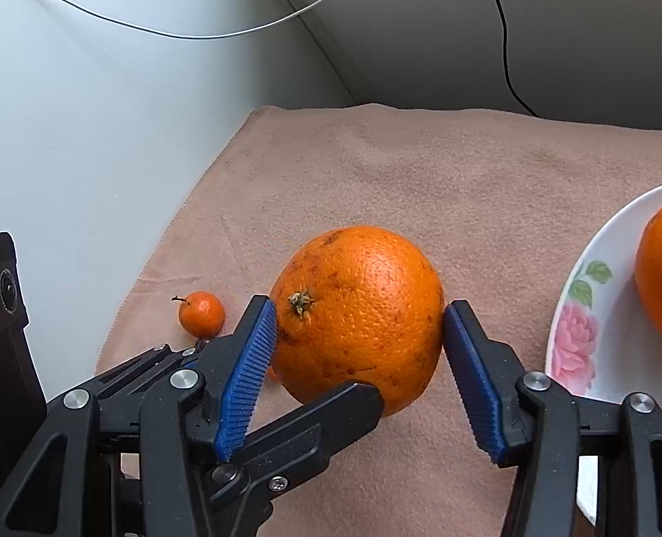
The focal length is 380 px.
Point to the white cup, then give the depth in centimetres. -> White cup not found
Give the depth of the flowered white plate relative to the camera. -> 14.0cm
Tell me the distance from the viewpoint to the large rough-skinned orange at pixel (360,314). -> 11.0cm
